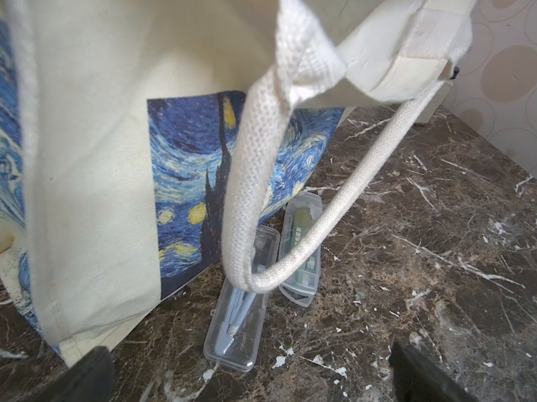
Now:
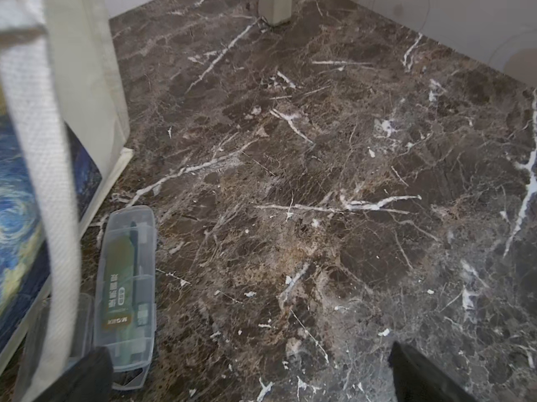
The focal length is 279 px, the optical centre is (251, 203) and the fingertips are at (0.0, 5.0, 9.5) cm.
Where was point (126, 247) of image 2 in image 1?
[306, 216]
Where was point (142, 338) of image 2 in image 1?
[309, 276]
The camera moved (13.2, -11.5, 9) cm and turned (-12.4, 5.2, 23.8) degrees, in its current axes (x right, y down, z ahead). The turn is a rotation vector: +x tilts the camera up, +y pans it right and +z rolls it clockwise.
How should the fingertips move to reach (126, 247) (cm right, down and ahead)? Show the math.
Match in image 1: (306, 216)
Lens distortion: small
Corrected for the turn = (306, 216) rotated by (12.4, -5.2, -23.8) degrees = (270, 139)
Disparity in x = 270 - 126 = 144 px
Pixels from centre = 270 - 251 = 19 px
Depth = (focal length * move right - pixels from centre * move ahead) / disparity = (279 * 13.2 - 19 * 9) / 144 = (3682.8 - 171) / 144 = 3511.8 / 144 = 24.4 cm
Right of the camera: about -10.9 cm
Down from the camera: about 3.7 cm
From the fingertips = (right, down, depth) - fingertips = (-10.9, 3.7, 24.4) - (0.0, 5.0, 9.5) = (-10.9, -1.3, 14.9) cm
Between the fingers? no
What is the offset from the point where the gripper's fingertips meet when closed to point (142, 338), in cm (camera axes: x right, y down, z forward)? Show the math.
Match in image 1: (309, 276)
Lens distortion: small
Corrected for the turn = (309, 276) rotated by (12.4, -5.2, -23.8) degrees = (294, 192)
Disparity in x = 294 - 142 = 152 px
Pixels from centre = 294 - 251 = 43 px
Depth = (focal length * move right - pixels from centre * move ahead) / disparity = (279 * 13.2 - 43 * 9) / 152 = (3682.8 - 387) / 152 = 3295.8 / 152 = 21.7 cm
Right of the camera: about -8.4 cm
Down from the camera: about 9.8 cm
From the fingertips = (right, down, depth) - fingertips = (-8.4, 9.8, 21.7) - (0.0, 5.0, 9.5) = (-8.4, 4.8, 12.2) cm
Between the fingers? no
